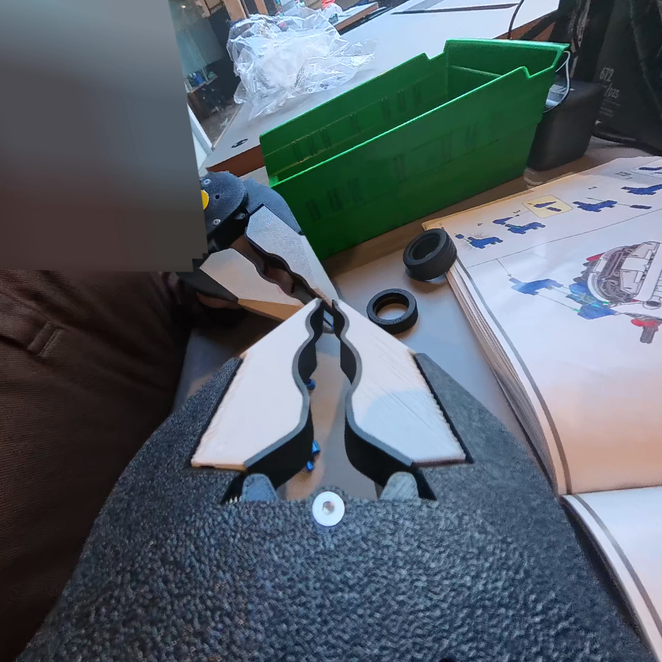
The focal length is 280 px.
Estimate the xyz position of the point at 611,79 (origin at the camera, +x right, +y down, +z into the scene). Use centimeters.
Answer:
(27.6, -24.8, 27.3)

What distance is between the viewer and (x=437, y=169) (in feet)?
0.914

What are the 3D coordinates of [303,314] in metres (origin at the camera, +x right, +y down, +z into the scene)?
(-0.012, -0.007, 0.120)

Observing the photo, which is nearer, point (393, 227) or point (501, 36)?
point (393, 227)

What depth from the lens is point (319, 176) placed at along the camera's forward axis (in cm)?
25.9

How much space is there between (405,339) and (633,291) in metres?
0.134

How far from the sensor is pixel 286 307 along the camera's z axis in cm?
17.0

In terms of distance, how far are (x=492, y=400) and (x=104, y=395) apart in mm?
290

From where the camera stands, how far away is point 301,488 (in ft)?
0.614

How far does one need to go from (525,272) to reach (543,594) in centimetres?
21.1

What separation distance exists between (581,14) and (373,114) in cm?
22.3

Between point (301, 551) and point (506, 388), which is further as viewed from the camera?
point (506, 388)

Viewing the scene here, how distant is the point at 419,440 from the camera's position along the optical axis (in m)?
0.069

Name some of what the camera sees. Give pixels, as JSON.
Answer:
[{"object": "black tyre", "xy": [392, 311]}]

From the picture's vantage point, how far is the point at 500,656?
0.120 ft

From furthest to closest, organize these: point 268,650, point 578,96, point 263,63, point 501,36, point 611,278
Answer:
point 263,63, point 501,36, point 578,96, point 611,278, point 268,650

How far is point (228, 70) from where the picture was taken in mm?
4315

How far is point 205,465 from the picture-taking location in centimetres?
6.3
